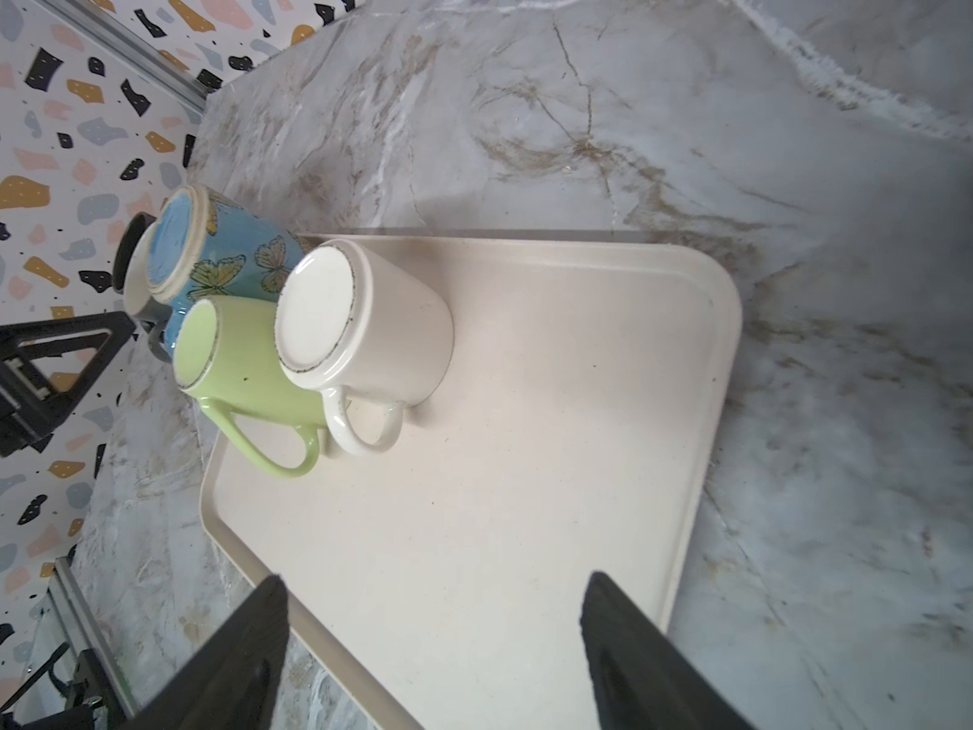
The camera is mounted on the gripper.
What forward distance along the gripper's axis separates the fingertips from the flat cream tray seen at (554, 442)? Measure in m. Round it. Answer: 0.11
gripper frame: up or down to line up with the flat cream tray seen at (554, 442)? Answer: down
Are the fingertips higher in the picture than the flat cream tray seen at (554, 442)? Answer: no
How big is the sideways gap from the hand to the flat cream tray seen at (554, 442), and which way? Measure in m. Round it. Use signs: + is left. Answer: -0.06
